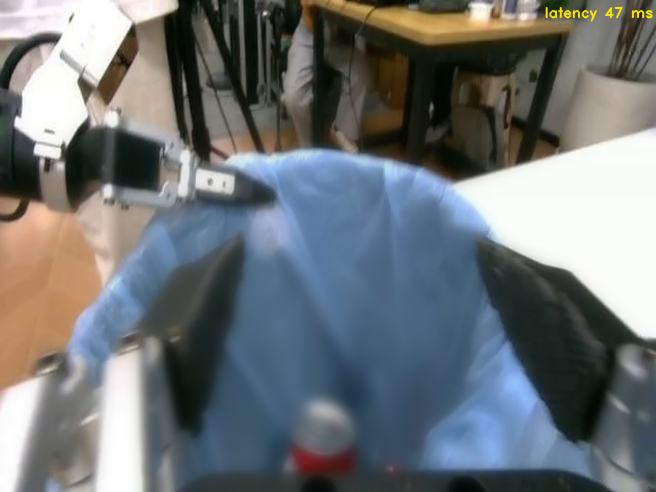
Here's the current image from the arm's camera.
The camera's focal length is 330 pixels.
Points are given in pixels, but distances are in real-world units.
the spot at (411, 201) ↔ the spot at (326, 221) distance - 70 mm
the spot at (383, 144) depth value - 2304 mm
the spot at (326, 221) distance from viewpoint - 274 mm
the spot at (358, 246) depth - 271 mm
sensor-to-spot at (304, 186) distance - 270 mm
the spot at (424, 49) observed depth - 1113 mm
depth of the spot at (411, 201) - 243 mm
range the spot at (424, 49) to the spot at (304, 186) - 1021 mm
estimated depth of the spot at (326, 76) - 1934 mm
